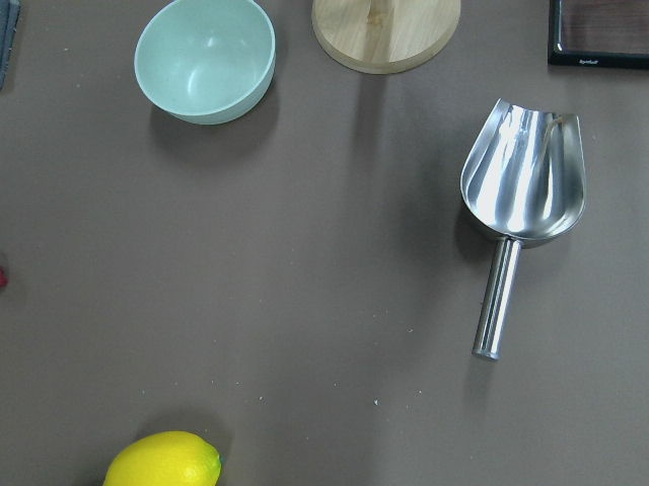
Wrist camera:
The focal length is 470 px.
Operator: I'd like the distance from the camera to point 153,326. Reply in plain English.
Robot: About 42.8 centimeters.
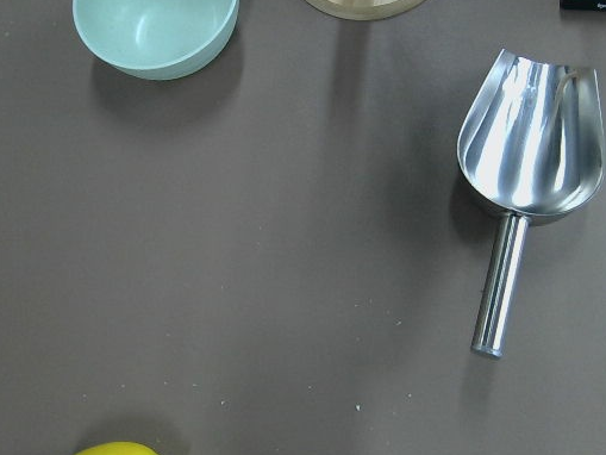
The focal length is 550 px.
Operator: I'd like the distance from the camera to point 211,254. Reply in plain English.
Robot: About 42.9 centimeters.
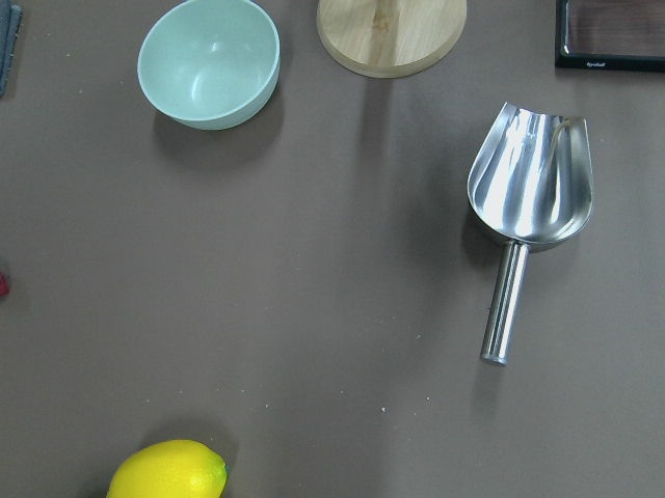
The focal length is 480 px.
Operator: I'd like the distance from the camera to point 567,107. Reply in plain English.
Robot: About 44.1 centimeters.
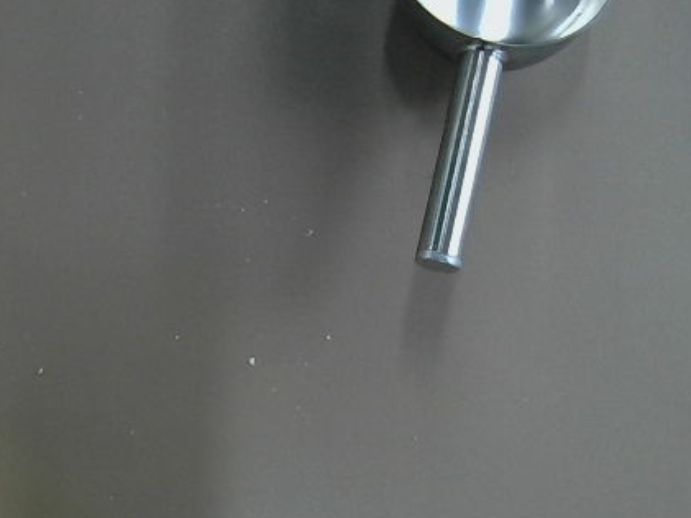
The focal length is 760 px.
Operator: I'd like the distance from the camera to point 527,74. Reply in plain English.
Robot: About 37.0 centimeters.
